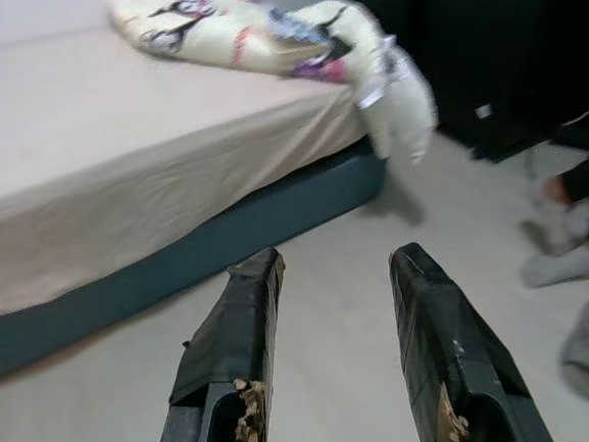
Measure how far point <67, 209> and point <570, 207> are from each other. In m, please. 1.12m
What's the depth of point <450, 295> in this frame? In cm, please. 8cm
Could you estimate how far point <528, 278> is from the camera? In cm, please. 105cm
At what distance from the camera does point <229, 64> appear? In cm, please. 105cm
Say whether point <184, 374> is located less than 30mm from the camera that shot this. no
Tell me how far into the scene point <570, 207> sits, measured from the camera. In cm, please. 101cm
